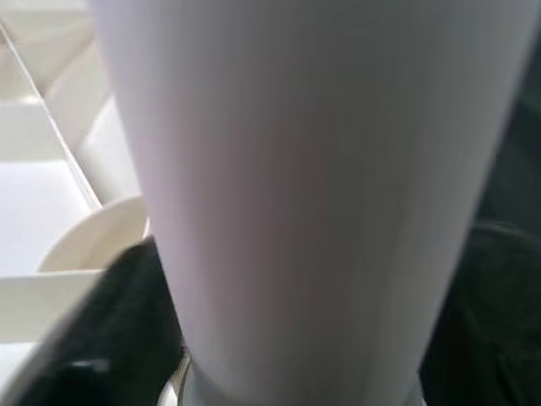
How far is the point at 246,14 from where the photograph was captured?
39 mm

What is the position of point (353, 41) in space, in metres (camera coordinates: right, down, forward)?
(0.008, -0.015, 0.039)

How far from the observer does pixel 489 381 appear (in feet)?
0.210

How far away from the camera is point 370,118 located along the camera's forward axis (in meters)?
0.044

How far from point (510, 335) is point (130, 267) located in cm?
6.0

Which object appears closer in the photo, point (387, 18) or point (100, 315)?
point (387, 18)

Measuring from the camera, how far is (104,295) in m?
0.064

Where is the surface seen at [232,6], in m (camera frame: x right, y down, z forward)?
(-0.003, -0.018, 0.039)

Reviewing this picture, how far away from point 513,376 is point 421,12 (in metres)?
0.055

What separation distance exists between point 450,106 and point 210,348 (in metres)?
0.046

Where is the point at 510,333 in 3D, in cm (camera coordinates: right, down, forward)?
(3.7, 2.0, 6.3)

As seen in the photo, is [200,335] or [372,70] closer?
[372,70]

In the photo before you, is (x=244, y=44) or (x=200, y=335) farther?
(x=200, y=335)

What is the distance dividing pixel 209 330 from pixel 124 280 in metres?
0.016

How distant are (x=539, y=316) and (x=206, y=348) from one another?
4.9cm

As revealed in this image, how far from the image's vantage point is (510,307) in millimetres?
63

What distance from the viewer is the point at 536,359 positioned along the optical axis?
60 millimetres

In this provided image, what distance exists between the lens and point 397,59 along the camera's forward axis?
0.135 ft

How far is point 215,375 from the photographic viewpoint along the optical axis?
2.50 inches

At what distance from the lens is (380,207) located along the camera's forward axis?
0.160ft
